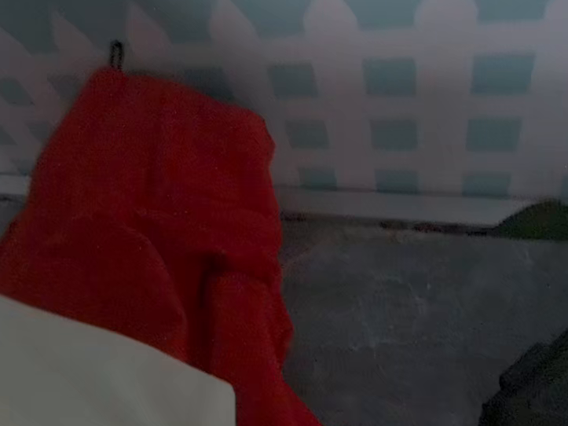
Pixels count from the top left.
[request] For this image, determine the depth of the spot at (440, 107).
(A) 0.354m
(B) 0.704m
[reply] A
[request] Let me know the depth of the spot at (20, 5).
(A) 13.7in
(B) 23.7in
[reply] A
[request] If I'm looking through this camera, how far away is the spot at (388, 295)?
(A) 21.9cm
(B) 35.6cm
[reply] B
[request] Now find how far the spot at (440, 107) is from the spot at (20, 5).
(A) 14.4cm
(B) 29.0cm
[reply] B
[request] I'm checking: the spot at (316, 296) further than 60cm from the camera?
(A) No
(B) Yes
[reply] A
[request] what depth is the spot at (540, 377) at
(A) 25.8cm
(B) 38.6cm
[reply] A
